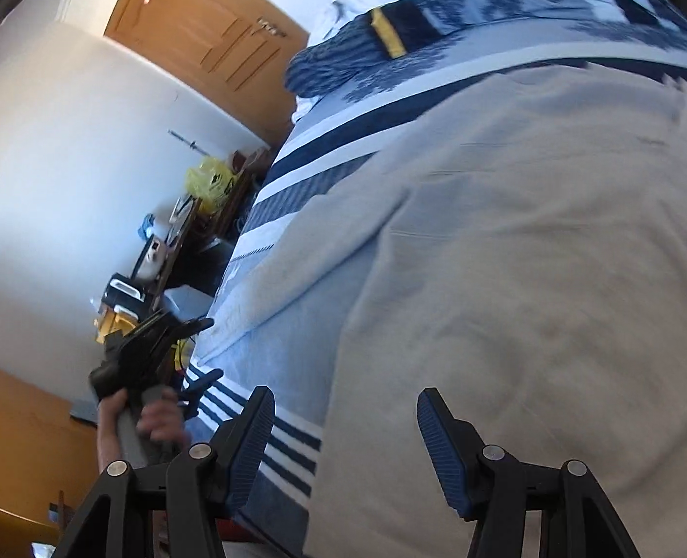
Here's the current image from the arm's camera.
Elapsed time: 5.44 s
Range to the point at (509,348) in cm? A rough figure will do. 20 centimetres
checking depth order, the point at (422,160) or the point at (468,170) nearer the camera? The point at (468,170)
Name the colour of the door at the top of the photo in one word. Brown
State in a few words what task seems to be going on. Folding or spreading out a garment
Which object has the greater depth, the point at (400,315) or the beige garment located at (522,280)? The point at (400,315)
What distance separates the yellow bag located at (209,177) from the camera in cm? A rough figure will do. 141 centimetres
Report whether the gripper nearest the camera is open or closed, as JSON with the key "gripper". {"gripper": "open"}
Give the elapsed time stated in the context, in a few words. 5.44 s
